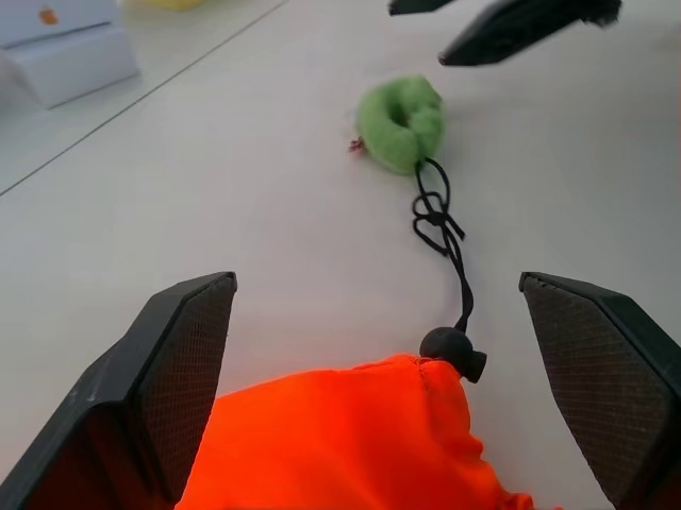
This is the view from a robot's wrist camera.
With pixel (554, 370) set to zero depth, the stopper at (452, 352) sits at 1.4 in.
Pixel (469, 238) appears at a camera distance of 7.7 in.
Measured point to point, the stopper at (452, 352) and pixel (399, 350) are 1.3 in apart.
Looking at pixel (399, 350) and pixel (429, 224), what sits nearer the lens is pixel (399, 350).
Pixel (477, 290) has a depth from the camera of 6.9 in.
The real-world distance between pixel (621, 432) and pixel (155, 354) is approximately 3.0 in.
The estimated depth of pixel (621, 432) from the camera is 2.7 in.
